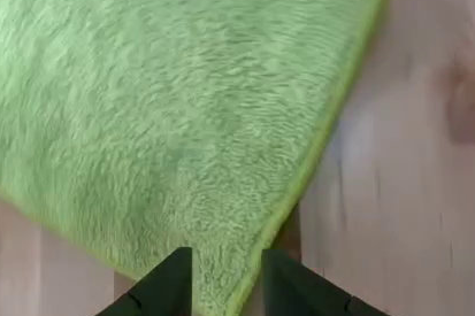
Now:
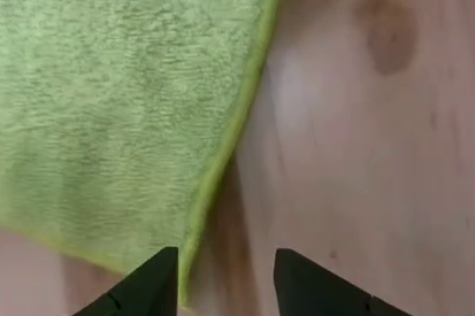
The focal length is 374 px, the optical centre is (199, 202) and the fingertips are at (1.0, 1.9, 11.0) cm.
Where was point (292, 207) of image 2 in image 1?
[350, 261]
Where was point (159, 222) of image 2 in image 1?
[218, 257]
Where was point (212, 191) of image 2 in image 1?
[273, 234]
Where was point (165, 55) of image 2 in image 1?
[242, 100]
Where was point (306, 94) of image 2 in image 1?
[375, 155]
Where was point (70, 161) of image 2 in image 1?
[138, 187]
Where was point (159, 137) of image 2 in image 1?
[227, 175]
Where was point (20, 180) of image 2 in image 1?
[87, 199]
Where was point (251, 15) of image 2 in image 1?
[331, 72]
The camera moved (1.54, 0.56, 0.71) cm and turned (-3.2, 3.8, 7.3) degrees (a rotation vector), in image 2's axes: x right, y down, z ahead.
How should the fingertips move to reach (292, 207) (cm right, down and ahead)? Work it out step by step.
Match in image 1: (350, 261)
Lens distortion: small
Without the rotation = (350, 261) rotated by (3.2, -3.8, -7.3) degrees = (326, 221)
Disparity in x = 326 − 292 = 34 px
Pixels from centre = 326 − 199 = 127 px
Depth = (focal length × move right − pixels from centre × move ahead) ÷ disparity = (374 × 1.54 − 127 × 0.71) ÷ 34 = (575.96 − 90.17) ÷ 34 = 485.79 ÷ 34 = 14.3 cm
Right of the camera = (x − centre x) × depth ÷ focal length = (292 − 199) × 14.3 ÷ 374 = 3.6 cm
Down from the camera = (y − centre y) × depth ÷ focal length = (207 − 202) × 14.3 ÷ 374 = 0.2 cm
From the fingertips = (right, down, depth) − fingertips = (3.6, 0.2, 14.3) − (1.0, 1.9, 11.0) = (2.6, -1.7, 3.3) cm
Is that point where the fingertips would close? no
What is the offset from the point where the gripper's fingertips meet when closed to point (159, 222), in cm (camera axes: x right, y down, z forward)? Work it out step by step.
Match in image 1: (218, 257)
Lens distortion: small
Without the rotation = (218, 257) rotated by (3.2, -3.8, -7.3) degrees = (199, 235)
Disparity in x = 199 − 159 = 40 px
Pixels from centre = 199 − 199 = 0 px
Depth = (focal length × move right − pixels from centre × move ahead) ÷ disparity = (374 × 1.54 − 0 × 0.71) ÷ 40 = (575.96 − 0) ÷ 40 = 575.96 ÷ 40 = 14.4 cm
Right of the camera = (x − centre x) × depth ÷ focal length = (159 − 199) × 14.4 ÷ 374 = -1.5 cm
Down from the camera = (y − centre y) × depth ÷ focal length = (222 − 202) × 14.4 ÷ 374 = 0.8 cm
From the fingertips = (right, down, depth) − fingertips = (-1.5, 0.8, 14.4) − (1.0, 1.9, 11.0) = (-2.5, -1.1, 3.4) cm
Is that point where the fingertips would close? no
